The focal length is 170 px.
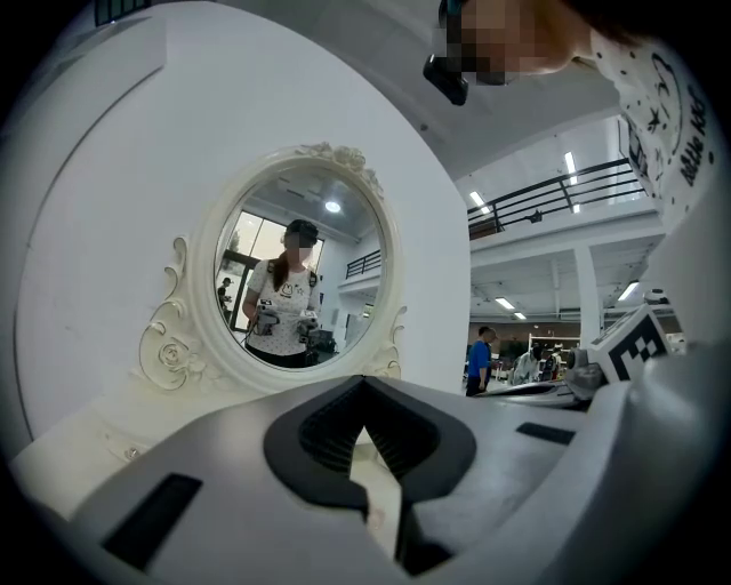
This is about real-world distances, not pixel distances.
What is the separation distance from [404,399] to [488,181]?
17.651 feet

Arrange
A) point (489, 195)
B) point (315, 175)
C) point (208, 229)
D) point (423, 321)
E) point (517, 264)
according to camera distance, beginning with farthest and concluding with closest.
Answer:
1. point (489, 195)
2. point (517, 264)
3. point (423, 321)
4. point (315, 175)
5. point (208, 229)

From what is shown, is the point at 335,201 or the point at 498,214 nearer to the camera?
the point at 335,201

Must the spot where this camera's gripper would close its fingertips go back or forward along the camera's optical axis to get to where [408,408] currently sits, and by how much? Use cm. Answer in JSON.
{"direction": "back", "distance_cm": 4.5}

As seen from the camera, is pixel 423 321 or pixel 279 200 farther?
pixel 423 321

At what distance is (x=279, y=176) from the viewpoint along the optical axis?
0.370 metres

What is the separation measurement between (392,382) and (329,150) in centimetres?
57.2

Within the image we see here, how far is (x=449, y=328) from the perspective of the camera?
73.4cm

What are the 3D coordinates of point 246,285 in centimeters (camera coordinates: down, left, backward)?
(-1.7, 26.0, -33.5)

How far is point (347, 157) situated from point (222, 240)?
0.414 metres

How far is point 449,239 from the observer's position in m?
0.808

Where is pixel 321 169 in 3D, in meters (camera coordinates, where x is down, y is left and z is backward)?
(-0.358, 0.126, -0.432)

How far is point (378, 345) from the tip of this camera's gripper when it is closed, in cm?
36.6

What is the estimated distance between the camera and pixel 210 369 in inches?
10.09

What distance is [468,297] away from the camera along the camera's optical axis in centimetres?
91.9

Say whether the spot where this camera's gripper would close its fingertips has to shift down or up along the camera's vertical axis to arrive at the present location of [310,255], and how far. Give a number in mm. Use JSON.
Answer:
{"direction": "up", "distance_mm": 149}

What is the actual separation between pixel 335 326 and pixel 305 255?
19.7 centimetres

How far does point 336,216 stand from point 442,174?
88.7 cm

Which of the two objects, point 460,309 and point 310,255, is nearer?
point 310,255

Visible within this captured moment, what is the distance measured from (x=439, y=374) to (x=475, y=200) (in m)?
5.153

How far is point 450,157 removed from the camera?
3351 millimetres

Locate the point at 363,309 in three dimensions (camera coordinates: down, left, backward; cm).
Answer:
(4.7, 0.3, -48.7)

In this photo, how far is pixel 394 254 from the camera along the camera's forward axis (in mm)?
522

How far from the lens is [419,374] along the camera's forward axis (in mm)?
579

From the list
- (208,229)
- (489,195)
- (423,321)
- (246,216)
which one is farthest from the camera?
(489,195)

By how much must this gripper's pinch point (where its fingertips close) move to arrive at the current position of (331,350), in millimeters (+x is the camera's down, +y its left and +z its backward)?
(94, 93, -316)

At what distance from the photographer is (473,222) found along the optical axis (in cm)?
313.7
